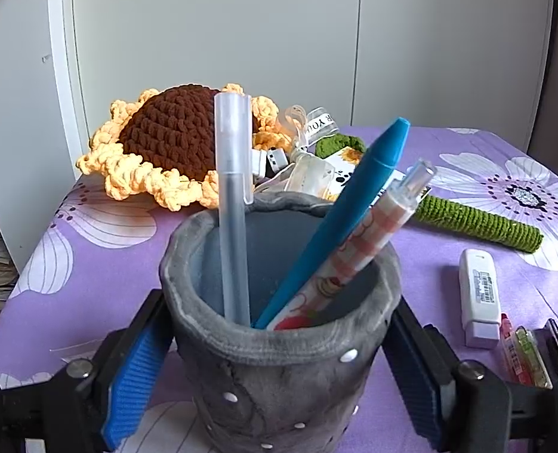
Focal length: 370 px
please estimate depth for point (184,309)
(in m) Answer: around 0.087 meters
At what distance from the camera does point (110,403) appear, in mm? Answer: around 69 millimeters
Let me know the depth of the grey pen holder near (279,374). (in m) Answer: around 0.082 meters
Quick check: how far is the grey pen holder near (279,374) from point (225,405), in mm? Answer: around 27 millimeters
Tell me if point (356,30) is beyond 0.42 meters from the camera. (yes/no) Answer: yes
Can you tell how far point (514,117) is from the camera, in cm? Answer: around 74.6 centimeters
